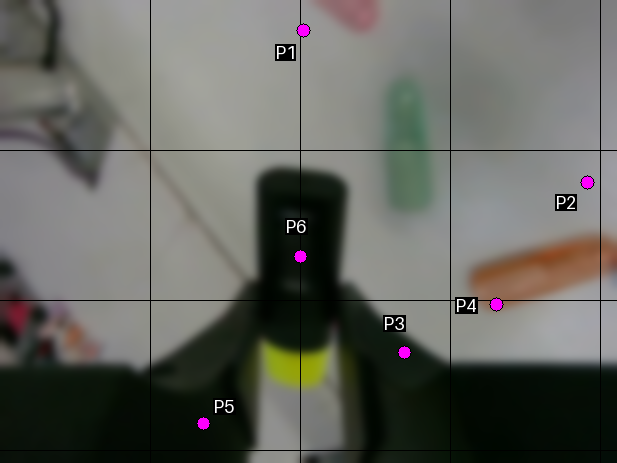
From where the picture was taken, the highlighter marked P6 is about 11.8 cm away.
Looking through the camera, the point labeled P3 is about 8.3 cm away.
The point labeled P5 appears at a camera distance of 5.3 cm.
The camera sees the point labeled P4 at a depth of 27.1 cm.
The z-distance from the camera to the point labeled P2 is 22.6 cm.
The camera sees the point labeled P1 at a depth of 28.4 cm.
